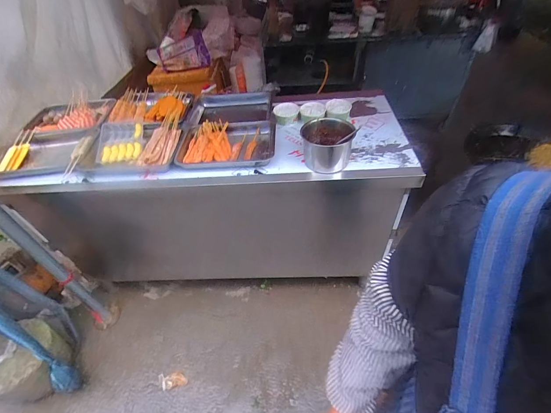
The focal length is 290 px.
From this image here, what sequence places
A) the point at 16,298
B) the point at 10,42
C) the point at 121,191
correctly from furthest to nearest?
the point at 10,42 → the point at 16,298 → the point at 121,191

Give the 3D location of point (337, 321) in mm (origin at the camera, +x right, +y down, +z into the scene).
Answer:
(316, 592, 1473)

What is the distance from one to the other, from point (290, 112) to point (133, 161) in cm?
67.5

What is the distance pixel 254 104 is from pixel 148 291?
118.7cm

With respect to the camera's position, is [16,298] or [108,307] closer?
[16,298]

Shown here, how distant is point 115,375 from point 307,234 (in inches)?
44.01

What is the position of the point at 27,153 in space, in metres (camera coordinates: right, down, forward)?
(-1.044, -0.226, 1.211)

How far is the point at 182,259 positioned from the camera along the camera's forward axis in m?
1.323

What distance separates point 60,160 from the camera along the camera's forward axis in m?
1.264

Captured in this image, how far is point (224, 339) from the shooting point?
1.414 meters

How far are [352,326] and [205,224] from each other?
2.755 feet

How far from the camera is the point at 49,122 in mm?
1411

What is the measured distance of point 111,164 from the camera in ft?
3.580

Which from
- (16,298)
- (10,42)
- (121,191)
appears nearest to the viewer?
(121,191)

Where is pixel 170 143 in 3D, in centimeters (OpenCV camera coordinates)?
(-39.5, -23.6, 108.0)

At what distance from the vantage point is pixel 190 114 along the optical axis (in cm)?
144.6

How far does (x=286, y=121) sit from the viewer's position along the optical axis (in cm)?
123.6

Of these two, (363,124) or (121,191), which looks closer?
(121,191)

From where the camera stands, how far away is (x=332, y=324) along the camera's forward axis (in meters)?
1.465

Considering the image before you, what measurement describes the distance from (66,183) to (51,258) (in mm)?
358

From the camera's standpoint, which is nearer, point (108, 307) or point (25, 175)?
point (25, 175)

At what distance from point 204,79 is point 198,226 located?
171.9 centimetres

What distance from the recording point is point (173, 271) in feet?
4.473
